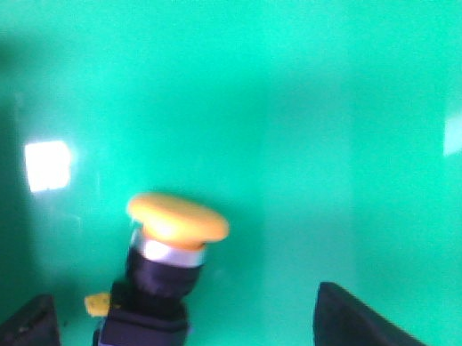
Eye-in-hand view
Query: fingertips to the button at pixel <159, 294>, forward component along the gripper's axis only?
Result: 3.5 centimetres
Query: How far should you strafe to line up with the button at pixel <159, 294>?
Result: left 1.1 centimetres
